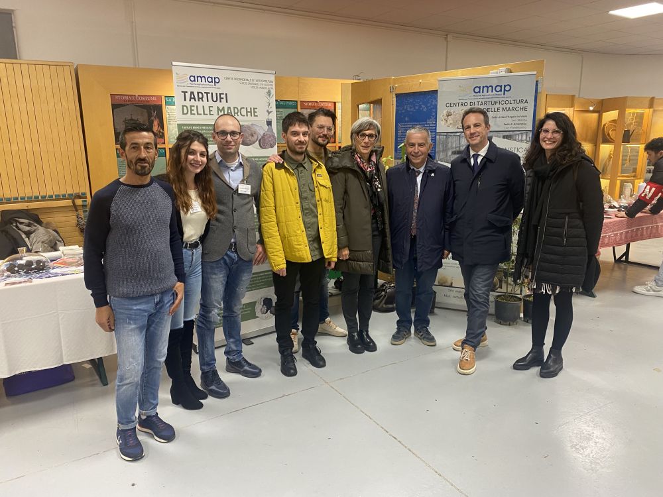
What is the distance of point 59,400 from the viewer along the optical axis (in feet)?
9.29

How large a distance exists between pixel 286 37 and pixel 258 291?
4.16 m

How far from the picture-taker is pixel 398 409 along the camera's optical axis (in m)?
2.71

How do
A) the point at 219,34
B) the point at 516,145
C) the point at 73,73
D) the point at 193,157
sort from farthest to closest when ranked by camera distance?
the point at 219,34
the point at 73,73
the point at 516,145
the point at 193,157

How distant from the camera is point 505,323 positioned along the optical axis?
4.03 m

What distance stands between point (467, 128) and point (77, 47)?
4.40 meters

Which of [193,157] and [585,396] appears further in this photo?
[585,396]

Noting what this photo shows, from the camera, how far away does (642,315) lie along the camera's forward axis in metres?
4.26

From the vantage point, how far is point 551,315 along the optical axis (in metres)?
4.28

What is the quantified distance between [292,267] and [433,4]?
4.76m

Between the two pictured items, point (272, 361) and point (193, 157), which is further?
point (272, 361)

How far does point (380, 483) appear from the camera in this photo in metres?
2.10

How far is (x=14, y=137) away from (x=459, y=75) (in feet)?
14.2

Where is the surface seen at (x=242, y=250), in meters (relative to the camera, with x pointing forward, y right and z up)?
(2.67, -0.54, -0.01)

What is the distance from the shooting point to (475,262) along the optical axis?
10.0 ft

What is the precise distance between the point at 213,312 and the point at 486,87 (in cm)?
295

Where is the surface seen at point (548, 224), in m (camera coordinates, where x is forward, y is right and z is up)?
(2.82, 1.37, 0.15)

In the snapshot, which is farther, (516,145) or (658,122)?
(658,122)

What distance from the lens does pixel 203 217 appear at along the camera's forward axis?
2443mm

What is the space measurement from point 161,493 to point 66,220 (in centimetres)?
370

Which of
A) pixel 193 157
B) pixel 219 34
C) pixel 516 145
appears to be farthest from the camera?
pixel 219 34

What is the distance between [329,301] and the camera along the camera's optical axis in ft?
15.2

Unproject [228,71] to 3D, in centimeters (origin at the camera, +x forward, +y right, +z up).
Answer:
(328, -76, 131)
